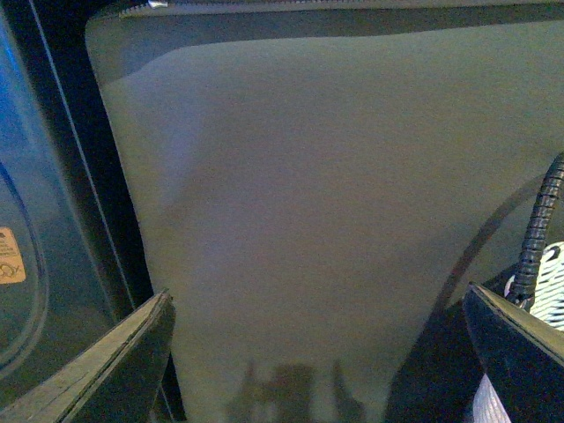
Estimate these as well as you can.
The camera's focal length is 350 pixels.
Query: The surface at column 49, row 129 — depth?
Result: About 24.5cm from the camera.
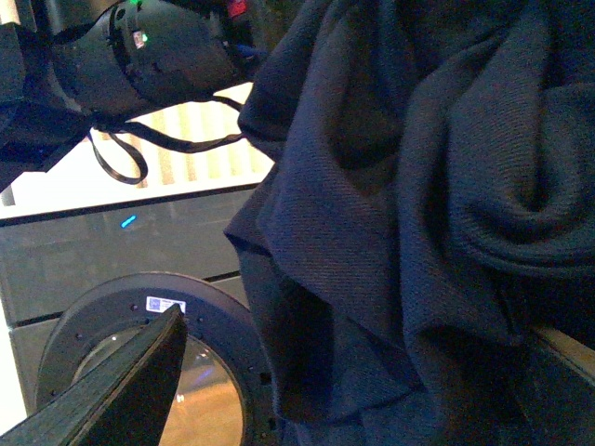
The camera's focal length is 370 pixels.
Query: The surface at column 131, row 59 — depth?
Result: About 17.5cm from the camera.
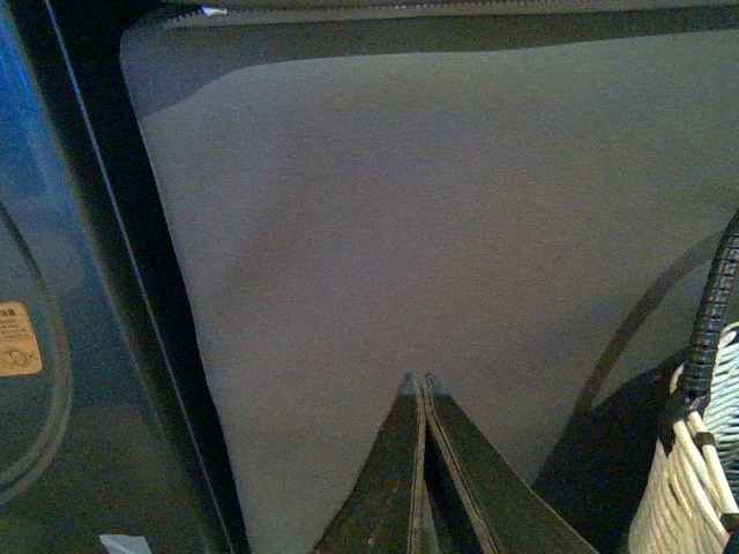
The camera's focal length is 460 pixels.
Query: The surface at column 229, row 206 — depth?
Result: About 26.2cm from the camera.
